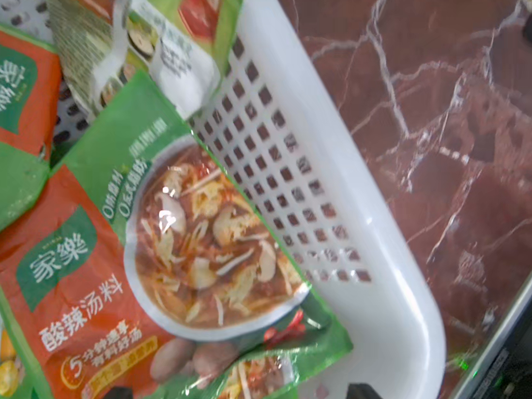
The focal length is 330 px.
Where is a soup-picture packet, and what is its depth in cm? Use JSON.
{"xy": [150, 290], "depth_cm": 16.0}
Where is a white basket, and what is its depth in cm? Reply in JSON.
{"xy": [273, 129], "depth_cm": 14.1}
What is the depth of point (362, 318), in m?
0.148
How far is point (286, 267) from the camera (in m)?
0.149
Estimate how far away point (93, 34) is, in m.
0.159
